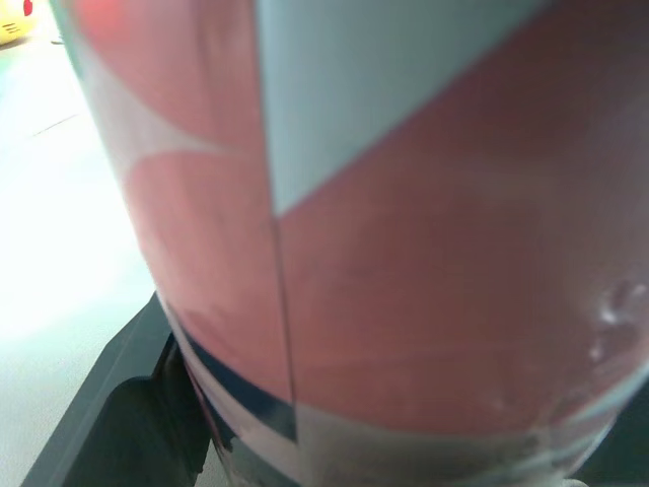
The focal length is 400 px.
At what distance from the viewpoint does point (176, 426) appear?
0.066 meters

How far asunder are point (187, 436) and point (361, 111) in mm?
61

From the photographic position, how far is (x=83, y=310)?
108 mm

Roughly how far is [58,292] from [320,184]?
10.3 cm

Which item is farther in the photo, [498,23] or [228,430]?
[228,430]

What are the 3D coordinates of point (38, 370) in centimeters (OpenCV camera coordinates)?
(-6.8, 3.0, 9.4)

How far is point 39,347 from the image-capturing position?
9.9 centimetres

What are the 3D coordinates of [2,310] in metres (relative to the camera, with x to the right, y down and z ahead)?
(-0.088, 0.018, 0.107)

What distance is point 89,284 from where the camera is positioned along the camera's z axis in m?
0.115

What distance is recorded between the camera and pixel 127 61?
0.051m

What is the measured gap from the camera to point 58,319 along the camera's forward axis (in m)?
0.106

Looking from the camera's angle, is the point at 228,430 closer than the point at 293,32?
No

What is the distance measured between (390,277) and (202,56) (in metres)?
0.034

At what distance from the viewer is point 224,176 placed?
4.9cm

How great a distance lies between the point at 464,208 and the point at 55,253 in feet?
0.424

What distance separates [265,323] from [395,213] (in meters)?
0.023

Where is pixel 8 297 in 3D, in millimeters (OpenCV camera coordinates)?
(-89, 15, 111)

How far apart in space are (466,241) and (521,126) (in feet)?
0.046

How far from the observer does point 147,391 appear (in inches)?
2.38

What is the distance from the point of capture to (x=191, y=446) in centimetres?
6.9
